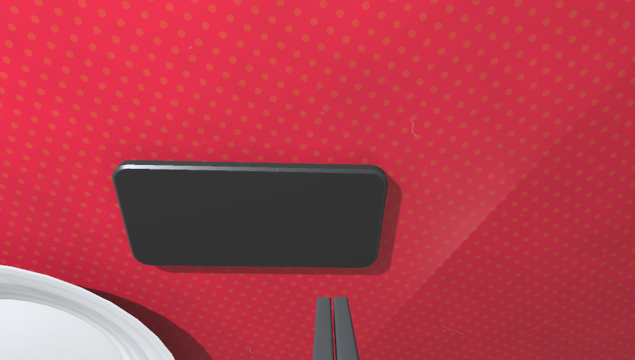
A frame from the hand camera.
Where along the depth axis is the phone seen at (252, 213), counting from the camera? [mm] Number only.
248
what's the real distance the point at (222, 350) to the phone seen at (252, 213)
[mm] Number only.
141
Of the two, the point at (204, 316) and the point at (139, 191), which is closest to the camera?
point at (139, 191)
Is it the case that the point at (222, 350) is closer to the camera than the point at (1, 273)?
No
